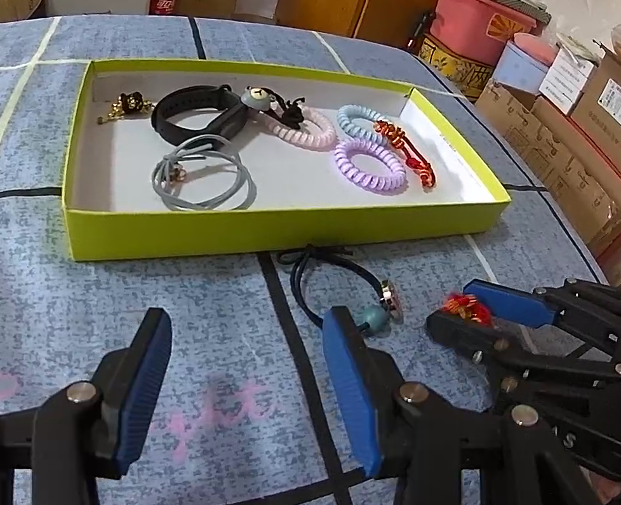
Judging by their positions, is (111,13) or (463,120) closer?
(463,120)

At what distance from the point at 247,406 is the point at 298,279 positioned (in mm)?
69

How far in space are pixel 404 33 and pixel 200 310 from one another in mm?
1220

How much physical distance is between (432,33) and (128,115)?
1.136 metres

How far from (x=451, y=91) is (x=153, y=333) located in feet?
1.573

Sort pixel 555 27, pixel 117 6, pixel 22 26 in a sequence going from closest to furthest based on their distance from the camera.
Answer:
1. pixel 22 26
2. pixel 555 27
3. pixel 117 6

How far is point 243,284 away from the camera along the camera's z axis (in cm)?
18.4

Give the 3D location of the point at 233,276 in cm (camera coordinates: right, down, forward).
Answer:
(-3.7, 1.2, 18.5)

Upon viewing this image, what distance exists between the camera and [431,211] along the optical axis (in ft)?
0.723

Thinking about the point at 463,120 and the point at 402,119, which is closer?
the point at 402,119

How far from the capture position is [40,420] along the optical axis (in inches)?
2.35

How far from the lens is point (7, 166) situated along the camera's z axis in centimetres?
17.2

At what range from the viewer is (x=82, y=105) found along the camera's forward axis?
0.189 m

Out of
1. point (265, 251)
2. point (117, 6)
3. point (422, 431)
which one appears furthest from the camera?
point (117, 6)

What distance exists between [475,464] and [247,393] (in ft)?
0.324

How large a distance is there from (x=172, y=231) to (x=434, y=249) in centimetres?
16.3

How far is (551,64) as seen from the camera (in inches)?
32.77

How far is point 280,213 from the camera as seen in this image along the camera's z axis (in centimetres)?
17.4

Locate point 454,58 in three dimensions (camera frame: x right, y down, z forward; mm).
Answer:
(454, -561, 1013)

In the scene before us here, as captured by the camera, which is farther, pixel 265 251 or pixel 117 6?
pixel 117 6

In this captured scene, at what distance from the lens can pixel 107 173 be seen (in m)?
0.195

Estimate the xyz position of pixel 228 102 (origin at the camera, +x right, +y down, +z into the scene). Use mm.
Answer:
(-57, -107, 259)

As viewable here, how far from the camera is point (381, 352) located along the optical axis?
3.98 inches
